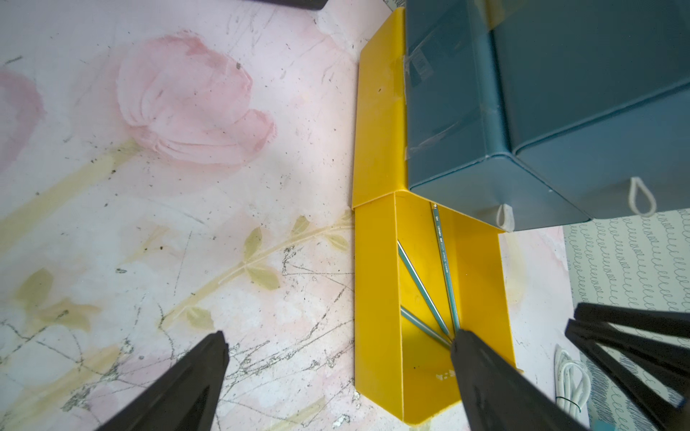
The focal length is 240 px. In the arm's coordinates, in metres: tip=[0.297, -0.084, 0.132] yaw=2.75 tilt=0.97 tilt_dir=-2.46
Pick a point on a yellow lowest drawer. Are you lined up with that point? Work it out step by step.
Yellow lowest drawer: pixel (384, 362)
Spot straight below the gripper: (255, 325)
Gap right in the picture ≈ 0.092 m
Gap up in the picture ≈ -0.028 m
Picture right, in the arm's axes = (cos(yaw), sin(yaw)) = (cos(2.75), sin(2.75)) = (-0.924, 0.382)
Picture up, in the arm's axes = (-sin(yaw), cos(yaw)) = (-0.382, -0.924)
Move = gap right * picture right + gap up * picture up = 0.092 * (-0.924, 0.382) + (-0.028) * (-0.382, -0.924) = (-0.074, 0.061) m
Goal = tip + move = (0.297, -0.084) + (-0.074, 0.061) = (0.223, -0.023) m
Length of the move = sqrt((-0.074)^2 + 0.061^2) = 0.096 m
Lined up (within 0.02 m)? 0.096 >= 0.02, so no
